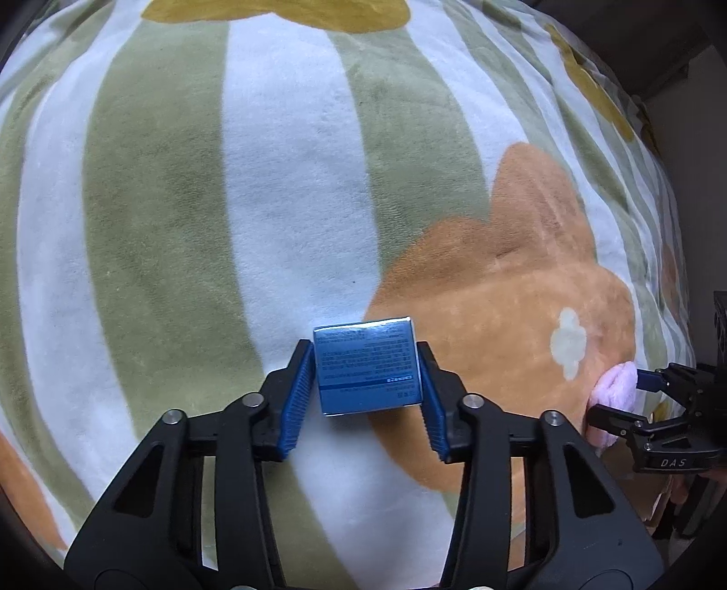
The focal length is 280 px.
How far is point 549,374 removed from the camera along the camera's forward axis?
0.480 feet

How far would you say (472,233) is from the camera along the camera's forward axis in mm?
140

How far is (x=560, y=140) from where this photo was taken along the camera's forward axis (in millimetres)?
197

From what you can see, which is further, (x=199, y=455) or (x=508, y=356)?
(x=508, y=356)

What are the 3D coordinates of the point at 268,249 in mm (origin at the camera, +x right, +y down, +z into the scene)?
(-40, -14, 112)

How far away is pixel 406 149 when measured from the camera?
0.439 feet

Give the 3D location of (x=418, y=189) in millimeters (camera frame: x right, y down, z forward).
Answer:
(27, -46, 133)

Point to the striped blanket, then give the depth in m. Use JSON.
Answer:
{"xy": [282, 191], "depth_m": 0.115}

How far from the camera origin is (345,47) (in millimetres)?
133

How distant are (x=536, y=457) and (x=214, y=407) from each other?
0.402 feet

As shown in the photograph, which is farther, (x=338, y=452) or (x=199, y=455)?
(x=338, y=452)

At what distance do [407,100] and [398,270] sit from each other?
0.338ft

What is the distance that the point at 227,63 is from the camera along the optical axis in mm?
108

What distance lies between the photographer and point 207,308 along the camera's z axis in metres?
0.101

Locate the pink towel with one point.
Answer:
[614, 386]

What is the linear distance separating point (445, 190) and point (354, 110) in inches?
2.52

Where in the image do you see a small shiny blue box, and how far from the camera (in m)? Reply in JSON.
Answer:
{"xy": [369, 365], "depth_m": 0.103}

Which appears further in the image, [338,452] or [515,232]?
[515,232]

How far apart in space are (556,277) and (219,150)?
216 millimetres

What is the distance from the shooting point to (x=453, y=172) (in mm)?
141
